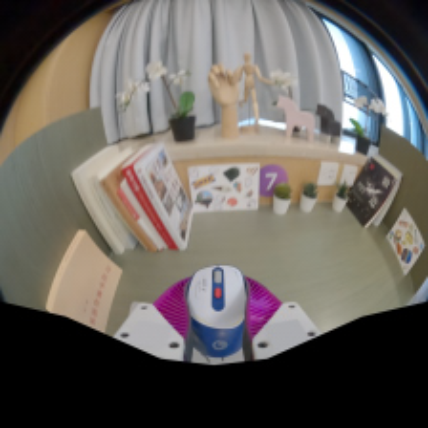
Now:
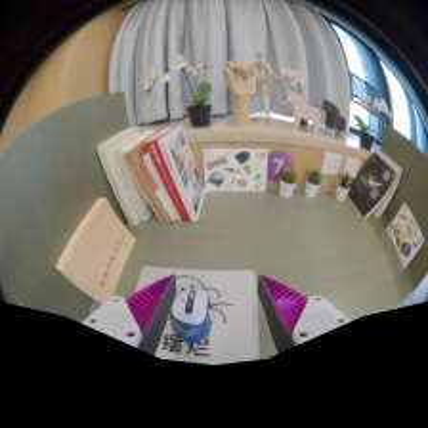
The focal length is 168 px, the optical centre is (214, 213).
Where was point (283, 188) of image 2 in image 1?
[278, 204]
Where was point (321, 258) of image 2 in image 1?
[321, 281]
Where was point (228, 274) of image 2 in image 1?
hidden
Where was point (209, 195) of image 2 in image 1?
[197, 217]
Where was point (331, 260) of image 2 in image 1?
[331, 282]
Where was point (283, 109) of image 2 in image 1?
[273, 115]
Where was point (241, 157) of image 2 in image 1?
[230, 174]
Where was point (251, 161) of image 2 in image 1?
[241, 177]
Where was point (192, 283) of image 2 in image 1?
hidden
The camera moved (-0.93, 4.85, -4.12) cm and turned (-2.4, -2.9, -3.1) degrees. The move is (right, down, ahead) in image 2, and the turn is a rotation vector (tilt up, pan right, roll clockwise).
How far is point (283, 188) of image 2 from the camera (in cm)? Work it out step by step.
Same point in image 1: (278, 204)
Lens distortion: too large to triangulate
Depth by eye ~ 51.8 cm
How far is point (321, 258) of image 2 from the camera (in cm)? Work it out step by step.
Same point in image 1: (321, 281)
Lens distortion: too large to triangulate
Depth by eye ~ 34.2 cm
